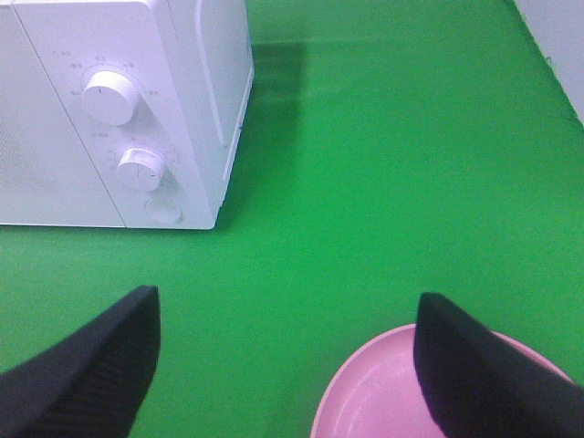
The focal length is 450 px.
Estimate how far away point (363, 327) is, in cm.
39.6
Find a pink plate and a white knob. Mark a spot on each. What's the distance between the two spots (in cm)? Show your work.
Pink plate: at (371, 399), depth ≈ 35.3 cm
White knob: at (110, 98), depth ≈ 33.3 cm
Offset in the image plane ≈ 29.8 cm
Depth offset = 35.3 − 33.3 = 2.0 cm
Straight-line distance = √(offset in the image plane² + depth offset²) = √(29.8² + 2.0²) = 29.9 cm
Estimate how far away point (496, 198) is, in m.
0.483
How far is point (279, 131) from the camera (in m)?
0.576
